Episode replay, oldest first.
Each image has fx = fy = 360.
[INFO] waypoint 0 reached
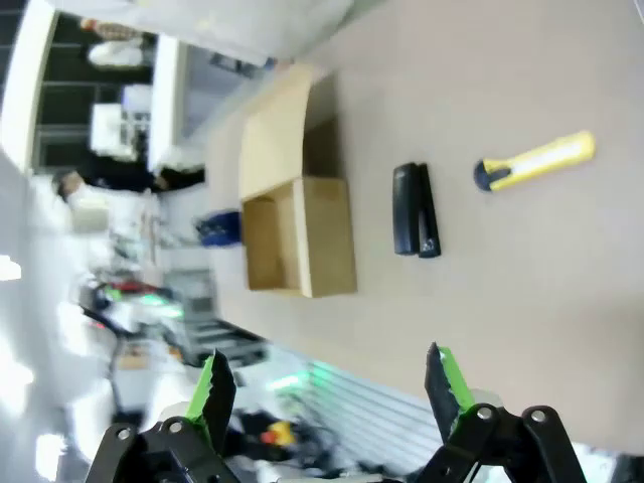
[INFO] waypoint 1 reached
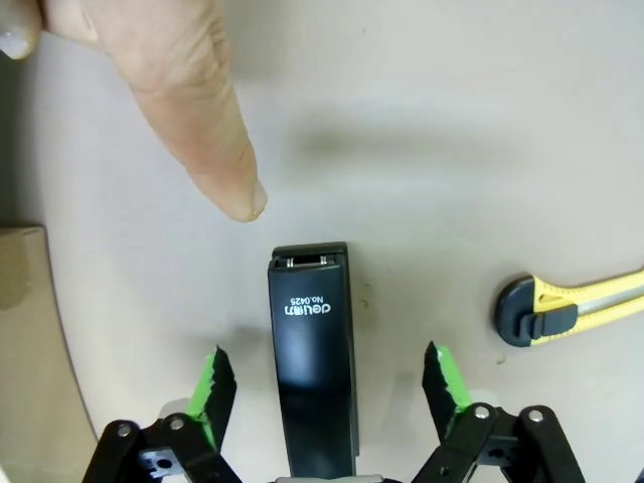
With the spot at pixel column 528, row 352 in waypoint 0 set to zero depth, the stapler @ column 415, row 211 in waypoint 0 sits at 0.083 m.
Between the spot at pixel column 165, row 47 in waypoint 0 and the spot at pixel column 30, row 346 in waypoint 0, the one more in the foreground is the spot at pixel column 165, row 47 in waypoint 0.
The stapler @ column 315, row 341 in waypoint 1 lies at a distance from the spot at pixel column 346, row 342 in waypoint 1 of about 0.011 m.
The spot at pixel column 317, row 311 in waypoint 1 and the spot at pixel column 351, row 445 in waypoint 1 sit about 0.062 m from each other.
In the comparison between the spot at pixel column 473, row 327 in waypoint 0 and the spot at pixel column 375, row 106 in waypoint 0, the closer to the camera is the spot at pixel column 473, row 327 in waypoint 0.
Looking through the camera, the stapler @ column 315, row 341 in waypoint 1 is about 0.130 m away.
